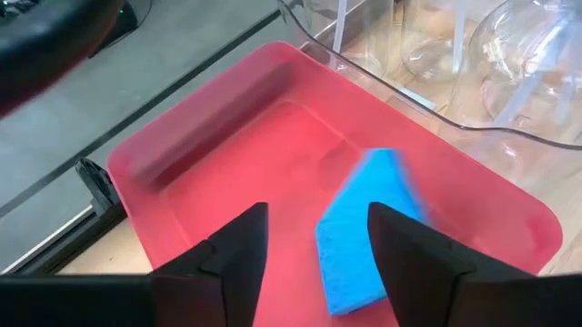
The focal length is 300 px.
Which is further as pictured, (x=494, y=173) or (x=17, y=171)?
(x=17, y=171)

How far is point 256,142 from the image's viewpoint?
0.958 ft

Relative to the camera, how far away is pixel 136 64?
6.593 feet

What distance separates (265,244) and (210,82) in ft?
0.71

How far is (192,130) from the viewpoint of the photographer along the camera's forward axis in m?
0.29

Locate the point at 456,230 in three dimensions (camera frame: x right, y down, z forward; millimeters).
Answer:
(117, 46, 210)

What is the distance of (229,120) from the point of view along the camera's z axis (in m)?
0.30

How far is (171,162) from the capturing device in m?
0.28

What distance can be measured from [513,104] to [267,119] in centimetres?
21.0

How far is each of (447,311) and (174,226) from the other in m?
0.24

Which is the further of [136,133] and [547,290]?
[136,133]

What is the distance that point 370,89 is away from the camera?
0.30 meters

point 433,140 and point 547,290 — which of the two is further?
point 433,140

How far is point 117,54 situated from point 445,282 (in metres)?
2.60

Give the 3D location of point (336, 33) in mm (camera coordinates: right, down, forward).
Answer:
(40, -124, 272)

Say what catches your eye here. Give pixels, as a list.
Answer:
- blue sponge (365,226)

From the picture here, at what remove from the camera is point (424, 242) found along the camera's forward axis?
0.239 feet

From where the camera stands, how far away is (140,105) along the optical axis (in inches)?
69.94
